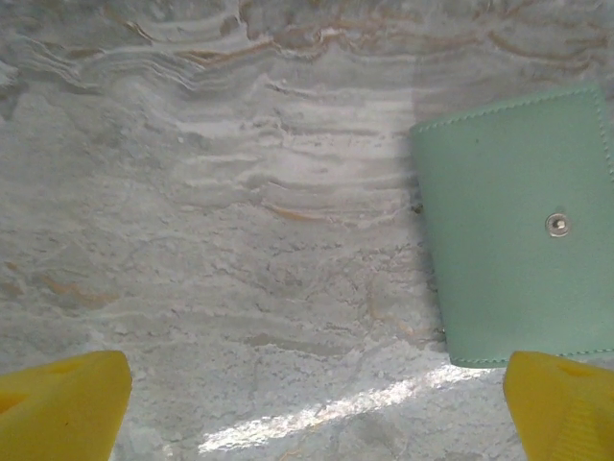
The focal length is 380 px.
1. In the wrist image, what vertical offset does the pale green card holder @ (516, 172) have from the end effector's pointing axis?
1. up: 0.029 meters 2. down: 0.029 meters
1. up: 0.029 meters
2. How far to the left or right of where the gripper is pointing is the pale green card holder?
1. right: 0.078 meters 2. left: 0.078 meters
1. right: 0.078 meters
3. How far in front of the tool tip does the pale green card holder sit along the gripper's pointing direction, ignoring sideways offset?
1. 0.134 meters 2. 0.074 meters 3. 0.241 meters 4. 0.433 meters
2. 0.074 meters
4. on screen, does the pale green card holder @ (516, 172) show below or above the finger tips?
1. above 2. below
1. above
